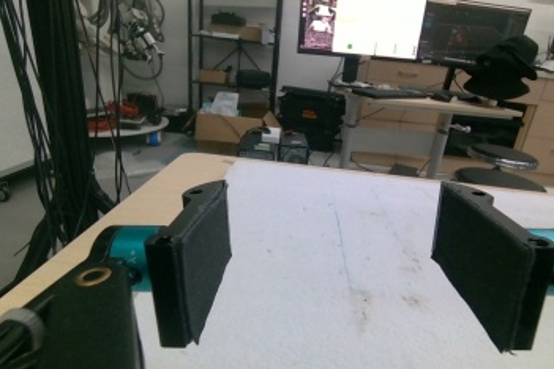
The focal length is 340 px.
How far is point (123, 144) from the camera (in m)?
2.539
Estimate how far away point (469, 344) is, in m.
0.197
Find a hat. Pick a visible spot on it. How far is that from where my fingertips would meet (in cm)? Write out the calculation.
Where the fingertips would meet: at (331, 208), depth: about 11.2 cm
Hat: at (505, 62), depth: about 145.9 cm
Ahead = object depth - fingertip depth = 145.9 - 11.2 = 134.7 cm
Right of the fingertips: about 88.2 cm
Down from the fingertips: about -54.8 cm
Distance = sqrt(ahead^2 + right^2 + down^2) = sqrt(134.7^2 + 88.2^2 + (-54.8)^2) = 170.1 cm
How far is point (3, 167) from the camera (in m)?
1.678
